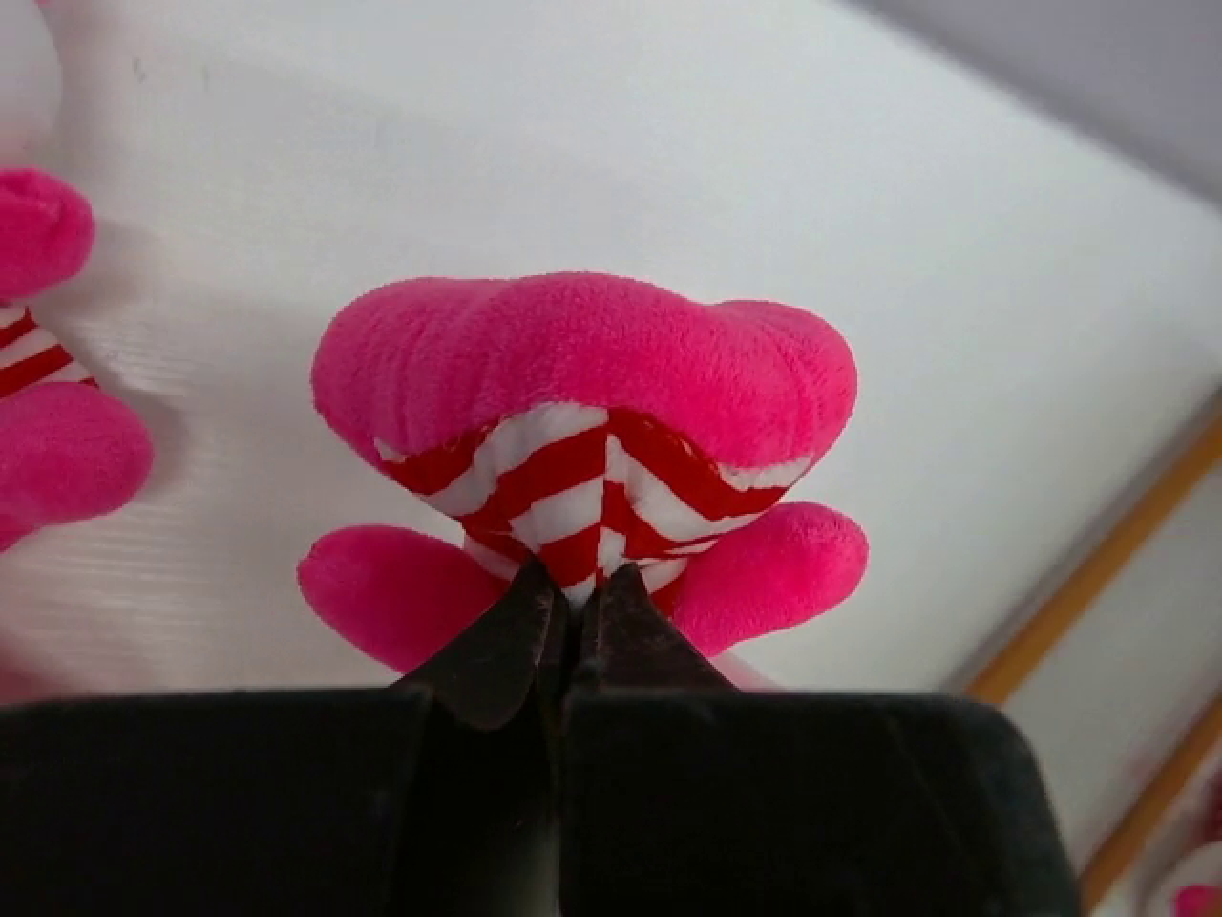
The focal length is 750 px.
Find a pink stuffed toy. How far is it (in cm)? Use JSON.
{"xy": [600, 421], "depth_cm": 11.3}
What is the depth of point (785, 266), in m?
0.348
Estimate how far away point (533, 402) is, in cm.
11.2
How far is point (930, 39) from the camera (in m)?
0.371
